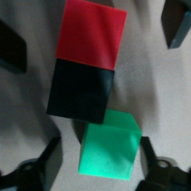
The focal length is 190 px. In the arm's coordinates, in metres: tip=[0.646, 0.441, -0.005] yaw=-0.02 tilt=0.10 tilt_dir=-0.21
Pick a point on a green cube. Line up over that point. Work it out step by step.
Green cube: at (110, 148)
Spot straight below the gripper: (100, 144)
Error right in the image ~ 0.005 m
Error up in the image ~ 0.016 m, after correcting for the viewing angle (in raw pixels, the point is below the landing spot)
Image right, in the arm's axes = (cos(yaw), sin(yaw)) = (cos(-0.02), sin(-0.02)) = (1.000, -0.020)
Image up, in the arm's axes = (-sin(yaw), cos(yaw)) = (0.020, 1.000)
Move = error right * image right + error up * image up = 0.005 * (1.000, -0.020) + 0.016 * (0.020, 1.000) = (0.005, 0.016) m
New position = tip + move = (0.646, 0.441) + (0.005, 0.016) = (0.651, 0.457) m
Length of the move = sqrt(0.005**2 + 0.016**2) = 0.017 m
Lined up to begin with (within 0.02 m)? 0.017 < 0.02, so yes
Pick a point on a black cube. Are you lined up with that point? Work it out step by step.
Black cube: at (80, 91)
Spot straight below the gripper: (100, 144)
Error right in the image ~ -0.013 m
Error up in the image ~ 0.055 m
Image right, in the arm's axes = (cos(yaw), sin(yaw)) = (cos(-0.02), sin(-0.02)) = (1.000, -0.020)
Image up, in the arm's axes = (-sin(yaw), cos(yaw)) = (0.020, 1.000)
Move = error right * image right + error up * image up = -0.013 * (1.000, -0.020) + 0.055 * (0.020, 1.000) = (-0.012, 0.055) m
New position = tip + move = (0.646, 0.441) + (-0.012, 0.055) = (0.634, 0.496) m
Length of the move = sqrt((-0.012)**2 + 0.055**2) = 0.056 m
Lined up (within 0.02 m)? 0.056 >= 0.02, so no
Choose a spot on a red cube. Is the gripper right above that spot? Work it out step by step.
Red cube: at (91, 33)
Spot straight below the gripper: (100, 144)
Error right in the image ~ -0.006 m
Error up in the image ~ 0.089 m
Image right, in the arm's axes = (cos(yaw), sin(yaw)) = (cos(-0.02), sin(-0.02)) = (1.000, -0.020)
Image up, in the arm's axes = (-sin(yaw), cos(yaw)) = (0.020, 1.000)
Move = error right * image right + error up * image up = -0.006 * (1.000, -0.020) + 0.089 * (0.020, 1.000) = (-0.004, 0.089) m
New position = tip + move = (0.646, 0.441) + (-0.004, 0.089) = (0.642, 0.530) m
Length of the move = sqrt((-0.004)**2 + 0.089**2) = 0.089 m
Lined up (within 0.02 m)? 0.089 >= 0.02, so no
